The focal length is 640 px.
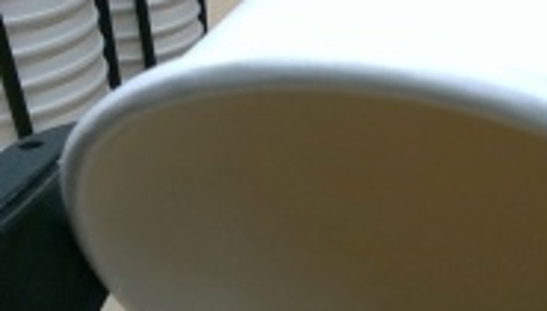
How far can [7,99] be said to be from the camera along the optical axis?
0.275 meters

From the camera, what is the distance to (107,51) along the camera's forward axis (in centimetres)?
31.7

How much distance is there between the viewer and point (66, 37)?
0.930 feet

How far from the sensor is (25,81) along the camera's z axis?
0.278 metres

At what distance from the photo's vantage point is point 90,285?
83 mm

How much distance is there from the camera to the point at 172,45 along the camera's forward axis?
37.1cm

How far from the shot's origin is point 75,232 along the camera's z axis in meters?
0.078

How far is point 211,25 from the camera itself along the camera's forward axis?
1.682 ft

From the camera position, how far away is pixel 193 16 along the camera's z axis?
0.378 metres
